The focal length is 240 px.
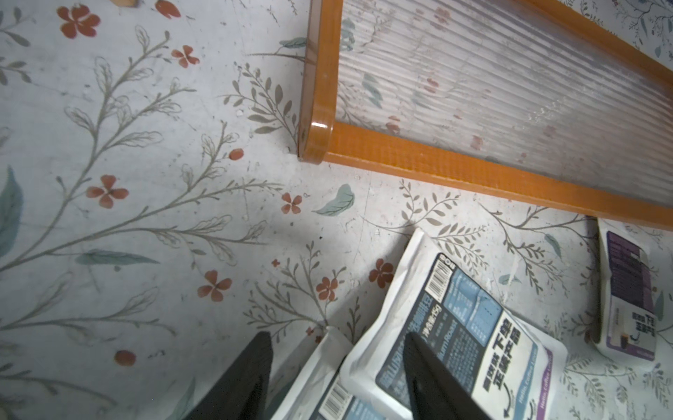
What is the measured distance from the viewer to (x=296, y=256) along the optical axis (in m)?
0.13

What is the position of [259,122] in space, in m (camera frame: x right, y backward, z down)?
(-0.044, -0.135, -0.047)

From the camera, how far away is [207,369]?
111mm

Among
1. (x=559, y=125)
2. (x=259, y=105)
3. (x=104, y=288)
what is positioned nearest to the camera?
(x=104, y=288)

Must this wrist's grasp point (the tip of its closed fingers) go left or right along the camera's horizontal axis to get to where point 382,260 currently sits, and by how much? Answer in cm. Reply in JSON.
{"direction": "right", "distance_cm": 2.9}

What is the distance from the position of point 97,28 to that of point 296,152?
109mm

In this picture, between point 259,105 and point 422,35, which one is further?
point 422,35

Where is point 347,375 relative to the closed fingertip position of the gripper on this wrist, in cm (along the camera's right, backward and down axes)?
(0.6, -2.4, 2.8)

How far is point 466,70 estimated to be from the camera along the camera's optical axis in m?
0.20

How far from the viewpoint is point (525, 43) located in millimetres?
227

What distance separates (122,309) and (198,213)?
0.05 metres

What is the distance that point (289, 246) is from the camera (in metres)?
0.13

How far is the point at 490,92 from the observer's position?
0.20m

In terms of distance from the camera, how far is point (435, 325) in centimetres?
13.4

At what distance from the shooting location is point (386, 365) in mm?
121

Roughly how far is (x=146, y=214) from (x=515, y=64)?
0.30m

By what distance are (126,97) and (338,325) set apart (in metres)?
0.15

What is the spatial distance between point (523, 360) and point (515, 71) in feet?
0.74

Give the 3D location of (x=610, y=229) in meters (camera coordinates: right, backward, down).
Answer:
(0.250, -0.214, 0.017)

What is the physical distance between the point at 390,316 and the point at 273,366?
66 millimetres

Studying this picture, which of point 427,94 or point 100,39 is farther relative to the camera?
point 427,94

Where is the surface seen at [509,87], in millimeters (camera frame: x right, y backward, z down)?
(155, -211, -102)

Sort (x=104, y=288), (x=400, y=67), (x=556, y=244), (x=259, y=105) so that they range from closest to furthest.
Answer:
(x=104, y=288), (x=259, y=105), (x=400, y=67), (x=556, y=244)

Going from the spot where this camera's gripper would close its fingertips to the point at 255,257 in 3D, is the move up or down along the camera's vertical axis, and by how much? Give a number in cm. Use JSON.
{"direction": "up", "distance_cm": 2.7}

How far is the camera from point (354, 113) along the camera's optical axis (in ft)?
0.51

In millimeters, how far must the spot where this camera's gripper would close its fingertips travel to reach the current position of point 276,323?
42

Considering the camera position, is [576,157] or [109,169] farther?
[576,157]
